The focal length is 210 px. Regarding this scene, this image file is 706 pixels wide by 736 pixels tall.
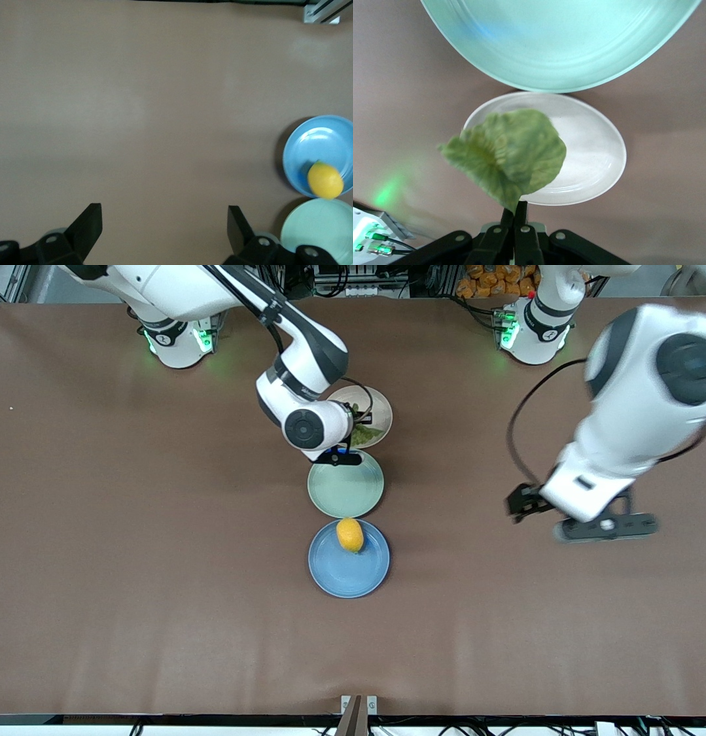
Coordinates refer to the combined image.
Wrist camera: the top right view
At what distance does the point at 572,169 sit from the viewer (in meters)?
0.293

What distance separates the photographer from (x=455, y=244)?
10.3cm

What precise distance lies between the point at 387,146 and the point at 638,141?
0.368 metres

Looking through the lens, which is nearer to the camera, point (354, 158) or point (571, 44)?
point (571, 44)

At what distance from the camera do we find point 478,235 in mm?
121

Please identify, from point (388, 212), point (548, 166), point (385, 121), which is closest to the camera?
point (548, 166)

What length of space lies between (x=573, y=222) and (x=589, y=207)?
0.068 meters

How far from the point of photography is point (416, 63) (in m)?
0.227

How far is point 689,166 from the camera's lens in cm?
26.4

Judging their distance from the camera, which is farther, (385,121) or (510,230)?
(385,121)

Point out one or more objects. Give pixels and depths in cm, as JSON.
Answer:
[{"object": "beige-pink plate", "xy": [596, 149], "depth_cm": 26.0}, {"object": "lettuce", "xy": [507, 157], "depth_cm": 14.2}]

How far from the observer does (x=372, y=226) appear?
21.15 inches

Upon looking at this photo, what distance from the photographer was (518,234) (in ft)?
0.366

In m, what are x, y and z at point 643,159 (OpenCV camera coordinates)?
(0.143, 0.033, 0.269)

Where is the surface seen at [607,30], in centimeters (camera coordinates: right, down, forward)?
(6.1, -8.2, 16.9)

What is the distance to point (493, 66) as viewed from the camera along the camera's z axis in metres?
0.190

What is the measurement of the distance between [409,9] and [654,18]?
20.5 cm

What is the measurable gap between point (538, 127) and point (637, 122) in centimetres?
13.6
